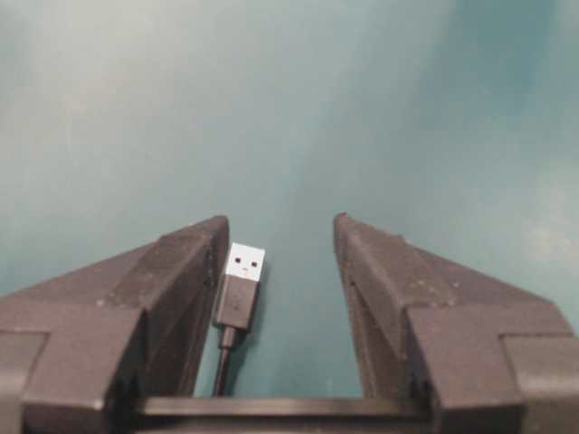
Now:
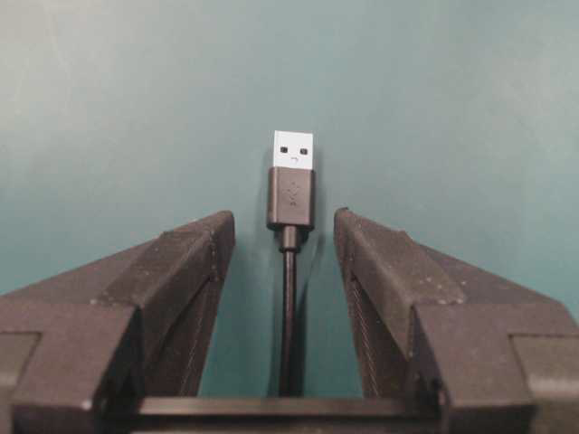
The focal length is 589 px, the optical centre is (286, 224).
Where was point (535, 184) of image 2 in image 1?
hidden
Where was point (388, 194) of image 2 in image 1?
[313, 319]
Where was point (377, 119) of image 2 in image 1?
[318, 254]
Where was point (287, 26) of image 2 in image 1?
[262, 161]
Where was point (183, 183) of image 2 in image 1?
hidden
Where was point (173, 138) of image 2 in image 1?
[147, 235]
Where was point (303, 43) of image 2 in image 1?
[272, 178]
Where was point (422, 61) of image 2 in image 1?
[363, 213]
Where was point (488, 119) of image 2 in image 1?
hidden
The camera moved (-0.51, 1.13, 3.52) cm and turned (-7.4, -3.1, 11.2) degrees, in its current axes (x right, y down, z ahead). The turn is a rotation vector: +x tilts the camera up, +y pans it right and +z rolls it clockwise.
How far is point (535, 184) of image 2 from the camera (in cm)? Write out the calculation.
In image 1: hidden, so can't triangulate
Estimated depth: about 16.1 cm
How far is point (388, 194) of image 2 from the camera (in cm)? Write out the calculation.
In image 1: (313, 319)
Lens distortion: small
Corrected for the turn = (313, 319) rotated by (7.4, 3.1, -11.2) degrees = (355, 233)
Shift in y = 233 - 194 = 39 px
Pixels from centre = 233 - 224 = 9 px
Depth = (focal length * move down - pixels from centre * move ahead) / shift = (589 * 1.13 - 9 * 3.52) / 39 = (665.57 - 31.68) / 39 = 633.89 / 39 = 16.3 cm
